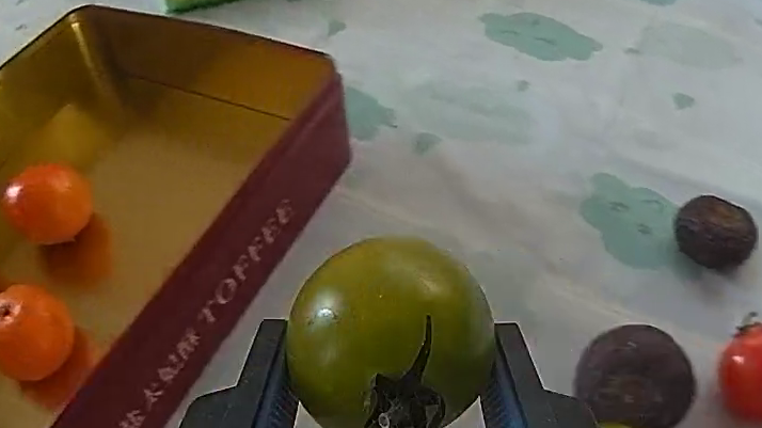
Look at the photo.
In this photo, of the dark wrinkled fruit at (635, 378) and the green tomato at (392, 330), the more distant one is the dark wrinkled fruit.
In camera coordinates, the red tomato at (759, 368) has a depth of 187 mm.
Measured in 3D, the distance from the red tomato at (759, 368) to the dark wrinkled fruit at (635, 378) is 46 mm.
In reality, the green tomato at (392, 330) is 33 mm wide.
